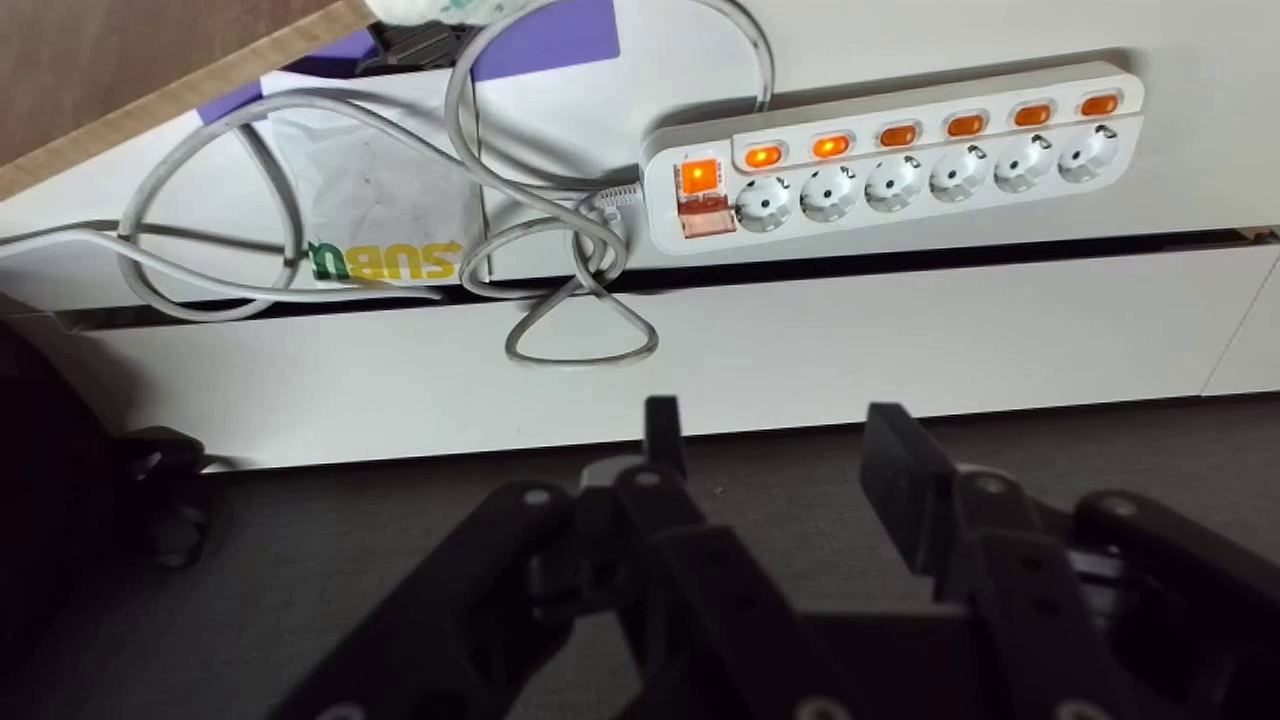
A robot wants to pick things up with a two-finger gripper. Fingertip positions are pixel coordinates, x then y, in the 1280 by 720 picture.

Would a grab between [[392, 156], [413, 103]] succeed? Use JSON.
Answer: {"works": true}

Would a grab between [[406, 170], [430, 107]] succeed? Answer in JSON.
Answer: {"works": true}

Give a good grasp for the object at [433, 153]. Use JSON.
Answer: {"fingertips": [[389, 146], [406, 105]]}

